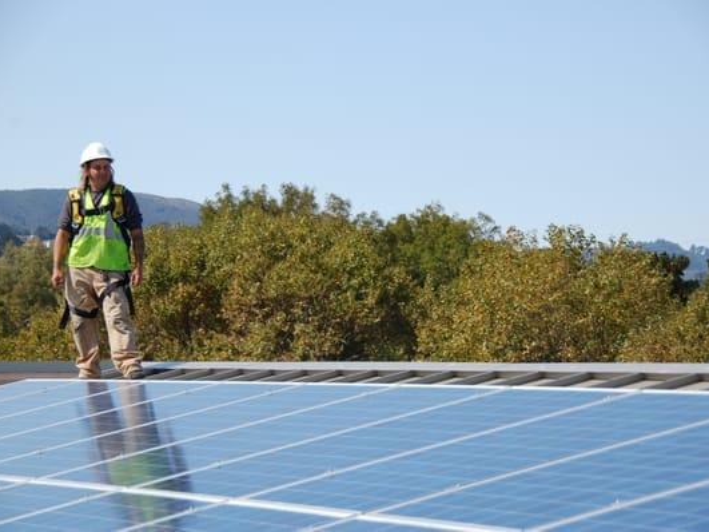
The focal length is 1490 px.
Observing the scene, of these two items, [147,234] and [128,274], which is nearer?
[128,274]

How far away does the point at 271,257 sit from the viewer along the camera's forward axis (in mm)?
62265

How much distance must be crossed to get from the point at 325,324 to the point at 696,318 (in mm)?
16153

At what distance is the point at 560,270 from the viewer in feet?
192

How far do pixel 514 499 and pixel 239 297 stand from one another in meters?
53.3

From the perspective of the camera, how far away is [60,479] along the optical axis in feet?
29.1

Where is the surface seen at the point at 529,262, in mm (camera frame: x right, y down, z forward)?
(7006, -134, 59701)

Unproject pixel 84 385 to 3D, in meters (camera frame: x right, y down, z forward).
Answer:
(-2.45, 1.09, 13.61)

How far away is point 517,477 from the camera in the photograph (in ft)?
23.3

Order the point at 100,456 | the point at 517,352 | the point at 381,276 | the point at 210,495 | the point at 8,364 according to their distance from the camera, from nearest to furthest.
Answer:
the point at 210,495, the point at 100,456, the point at 8,364, the point at 517,352, the point at 381,276

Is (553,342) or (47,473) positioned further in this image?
(553,342)

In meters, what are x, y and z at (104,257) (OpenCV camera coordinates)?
(-2.45, -0.09, 14.70)

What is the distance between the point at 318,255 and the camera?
62.5m

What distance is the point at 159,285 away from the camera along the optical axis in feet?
201

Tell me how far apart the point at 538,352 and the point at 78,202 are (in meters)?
41.2

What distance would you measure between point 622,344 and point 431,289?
13533 millimetres

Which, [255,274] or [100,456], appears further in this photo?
[255,274]

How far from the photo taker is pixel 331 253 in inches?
2442

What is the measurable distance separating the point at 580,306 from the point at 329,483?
50.3m

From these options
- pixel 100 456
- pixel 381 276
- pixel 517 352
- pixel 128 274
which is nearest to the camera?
pixel 100 456

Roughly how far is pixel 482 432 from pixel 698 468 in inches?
72.9

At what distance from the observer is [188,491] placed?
26.1ft

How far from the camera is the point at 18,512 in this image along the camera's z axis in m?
8.06
